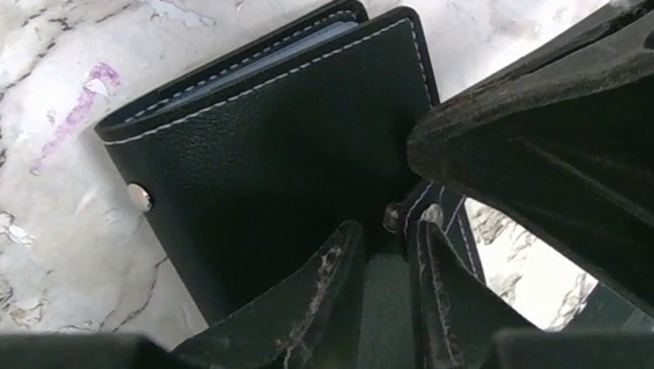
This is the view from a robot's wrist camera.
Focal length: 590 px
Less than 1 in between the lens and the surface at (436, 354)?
no

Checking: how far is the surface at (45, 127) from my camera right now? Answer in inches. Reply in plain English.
The surface at (45, 127) is at a depth of 5.0 in.

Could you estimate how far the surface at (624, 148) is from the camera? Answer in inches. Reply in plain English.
The surface at (624, 148) sits 4.0 in from the camera.

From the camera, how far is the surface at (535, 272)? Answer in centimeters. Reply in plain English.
The estimated depth of the surface at (535, 272) from the camera is 22.8 cm.

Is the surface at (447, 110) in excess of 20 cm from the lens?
no

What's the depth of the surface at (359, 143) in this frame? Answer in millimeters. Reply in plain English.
The surface at (359, 143) lies at roughly 147 mm from the camera.

